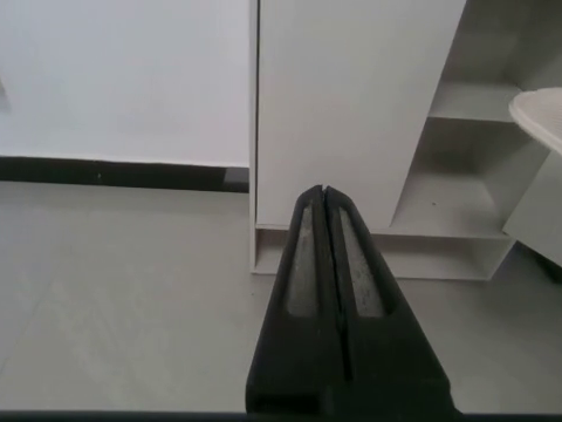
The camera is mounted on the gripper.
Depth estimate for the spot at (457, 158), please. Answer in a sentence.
That's 89.8 centimetres.
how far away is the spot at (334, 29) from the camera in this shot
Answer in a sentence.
The camera is 49.2 centimetres from the spot at (334, 29).
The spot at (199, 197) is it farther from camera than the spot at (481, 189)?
yes
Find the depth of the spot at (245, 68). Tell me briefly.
Roughly 79.0 centimetres.
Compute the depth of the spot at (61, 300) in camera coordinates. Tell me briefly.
Looks like 74.0 centimetres.
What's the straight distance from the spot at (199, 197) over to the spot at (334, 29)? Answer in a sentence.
It comes to 57.0 centimetres.
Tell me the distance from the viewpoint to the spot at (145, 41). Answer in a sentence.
The spot at (145, 41) sits about 77.0 centimetres away.
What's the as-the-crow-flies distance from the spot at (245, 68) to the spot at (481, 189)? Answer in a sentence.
It's about 57.2 centimetres.
